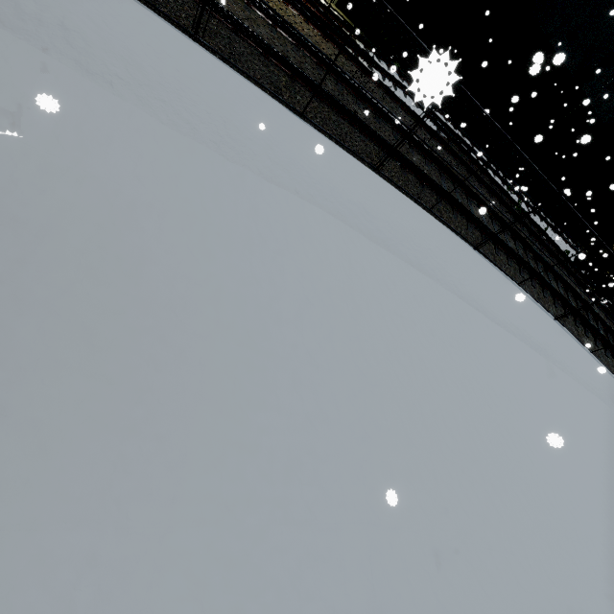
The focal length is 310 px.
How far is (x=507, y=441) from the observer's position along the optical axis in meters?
4.26

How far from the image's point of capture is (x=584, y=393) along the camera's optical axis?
7.25 m

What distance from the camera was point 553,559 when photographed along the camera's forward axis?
3590mm

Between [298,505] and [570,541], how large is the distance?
13.8 ft

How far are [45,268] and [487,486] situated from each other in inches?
187

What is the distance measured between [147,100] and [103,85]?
0.46 meters

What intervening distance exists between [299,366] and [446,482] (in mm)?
2035

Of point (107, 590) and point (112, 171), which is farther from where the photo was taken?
point (112, 171)

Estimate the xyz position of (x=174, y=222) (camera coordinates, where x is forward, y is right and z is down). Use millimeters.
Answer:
(2871, -1243, -794)

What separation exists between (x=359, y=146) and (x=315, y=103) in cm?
129

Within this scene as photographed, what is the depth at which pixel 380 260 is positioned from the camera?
4.74 m

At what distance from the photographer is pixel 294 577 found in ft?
6.60

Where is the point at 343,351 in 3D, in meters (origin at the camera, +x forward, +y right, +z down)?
(3.31, 0.40, 0.48)

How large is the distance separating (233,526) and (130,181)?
2.92 m

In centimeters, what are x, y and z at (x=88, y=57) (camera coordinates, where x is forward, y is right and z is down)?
(359, -255, -292)

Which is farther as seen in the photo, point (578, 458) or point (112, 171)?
point (578, 458)

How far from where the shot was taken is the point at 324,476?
97.7 inches

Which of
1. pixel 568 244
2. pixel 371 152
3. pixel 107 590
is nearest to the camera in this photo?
pixel 107 590

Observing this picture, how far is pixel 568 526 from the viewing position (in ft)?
13.6

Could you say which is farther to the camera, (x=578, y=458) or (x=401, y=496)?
(x=578, y=458)

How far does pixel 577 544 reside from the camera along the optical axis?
404 centimetres

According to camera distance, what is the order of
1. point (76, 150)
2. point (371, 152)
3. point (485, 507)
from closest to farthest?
point (76, 150) < point (485, 507) < point (371, 152)

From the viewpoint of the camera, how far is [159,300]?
2.42m
